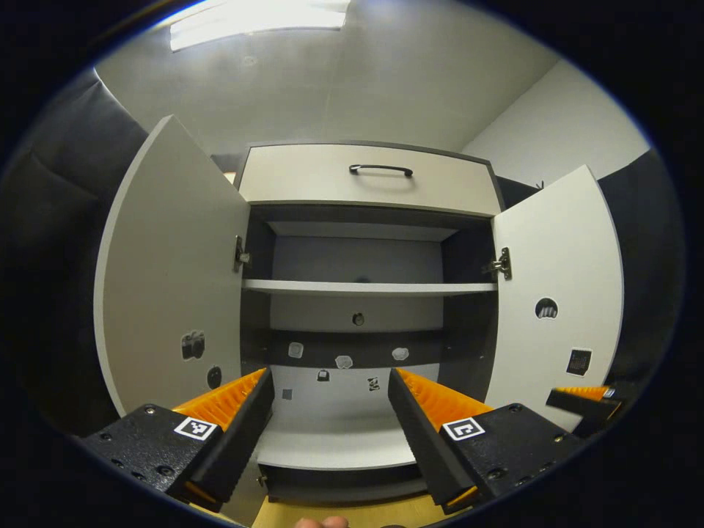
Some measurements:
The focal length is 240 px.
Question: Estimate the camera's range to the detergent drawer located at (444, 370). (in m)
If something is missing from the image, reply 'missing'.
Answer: missing

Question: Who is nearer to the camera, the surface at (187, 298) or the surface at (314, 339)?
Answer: The surface at (187, 298)

